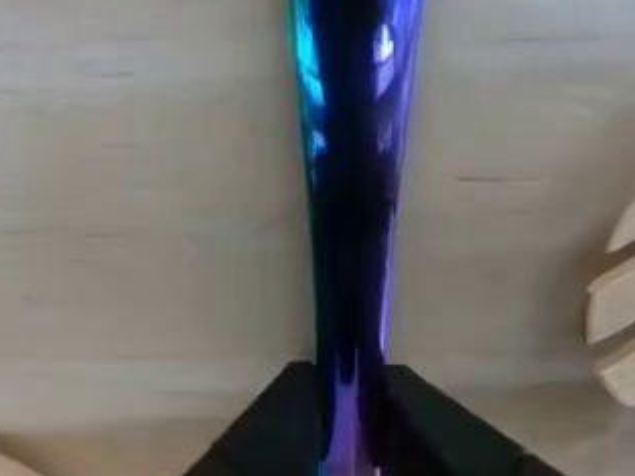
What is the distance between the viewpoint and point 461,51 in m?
0.085

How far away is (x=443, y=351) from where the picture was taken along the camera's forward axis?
0.102 m

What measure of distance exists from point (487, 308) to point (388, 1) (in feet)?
0.150

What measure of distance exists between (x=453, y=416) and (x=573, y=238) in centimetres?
3.1

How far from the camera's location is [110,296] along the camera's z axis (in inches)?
3.94

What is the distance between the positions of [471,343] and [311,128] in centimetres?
4.1

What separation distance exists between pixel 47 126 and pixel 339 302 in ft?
0.157

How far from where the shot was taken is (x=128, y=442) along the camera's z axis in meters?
0.110

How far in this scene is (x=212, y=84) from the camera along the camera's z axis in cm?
8.7

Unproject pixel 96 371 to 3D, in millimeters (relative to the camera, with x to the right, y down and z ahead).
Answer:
(-36, 22, 105)

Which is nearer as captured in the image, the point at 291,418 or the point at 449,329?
the point at 291,418

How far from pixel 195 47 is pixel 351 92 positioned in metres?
0.021

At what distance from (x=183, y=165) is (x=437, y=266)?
3.9cm

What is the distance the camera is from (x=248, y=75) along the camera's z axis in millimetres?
87

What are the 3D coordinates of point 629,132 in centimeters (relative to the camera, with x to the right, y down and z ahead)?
(4.0, -1.3, 8.6)

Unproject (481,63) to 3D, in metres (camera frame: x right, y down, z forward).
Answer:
(0.021, -0.022, 0.086)

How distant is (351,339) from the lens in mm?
96

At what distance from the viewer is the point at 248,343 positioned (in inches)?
4.02

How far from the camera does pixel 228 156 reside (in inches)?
3.59
